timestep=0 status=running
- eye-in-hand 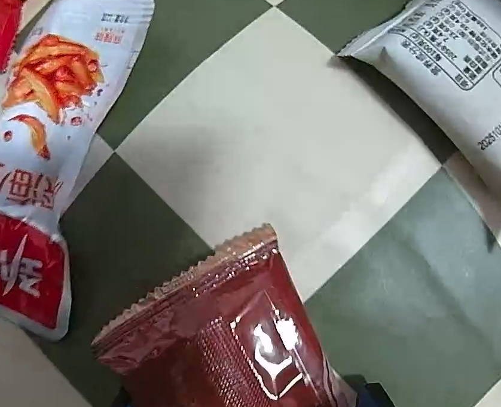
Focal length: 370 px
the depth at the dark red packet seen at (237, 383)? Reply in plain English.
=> The camera is separated from the dark red packet seen at (237, 383) by 3.5 inches.
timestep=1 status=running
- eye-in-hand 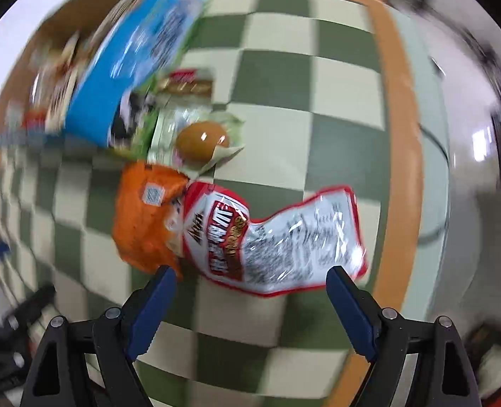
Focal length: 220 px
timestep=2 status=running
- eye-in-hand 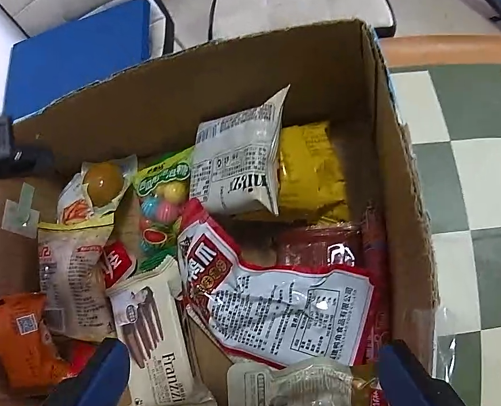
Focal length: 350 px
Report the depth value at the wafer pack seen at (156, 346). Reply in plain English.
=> The camera sees the wafer pack seen at (156, 346) at a depth of 9.0 inches.
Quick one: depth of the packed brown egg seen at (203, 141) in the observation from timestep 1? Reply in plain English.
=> The camera is separated from the packed brown egg seen at (203, 141) in the observation from timestep 1 by 6.7 inches.
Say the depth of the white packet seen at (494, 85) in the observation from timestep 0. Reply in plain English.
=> The white packet seen at (494, 85) in the observation from timestep 0 has a depth from the camera of 3.8 inches.
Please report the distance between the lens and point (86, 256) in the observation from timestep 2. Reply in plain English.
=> The z-distance from the camera to point (86, 256) in the observation from timestep 2 is 10.1 inches.
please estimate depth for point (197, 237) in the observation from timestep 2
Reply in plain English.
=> Point (197, 237) in the observation from timestep 2 sits 8.8 inches from the camera.
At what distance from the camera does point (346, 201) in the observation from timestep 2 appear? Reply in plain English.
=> From the lens, point (346, 201) in the observation from timestep 2 is about 9.3 inches away.
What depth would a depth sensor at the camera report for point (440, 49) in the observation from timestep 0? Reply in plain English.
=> From where the picture was taken, point (440, 49) in the observation from timestep 0 is about 3.9 inches away.
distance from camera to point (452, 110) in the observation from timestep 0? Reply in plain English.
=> Relative to the camera, point (452, 110) in the observation from timestep 0 sits at a depth of 3.8 inches.
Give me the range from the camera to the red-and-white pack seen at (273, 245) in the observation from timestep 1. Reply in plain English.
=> Seen from the camera, the red-and-white pack seen at (273, 245) in the observation from timestep 1 lies at a depth of 6.2 inches.
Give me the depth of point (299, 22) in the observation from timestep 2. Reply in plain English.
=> The distance from the camera to point (299, 22) in the observation from timestep 2 is 27.5 inches.
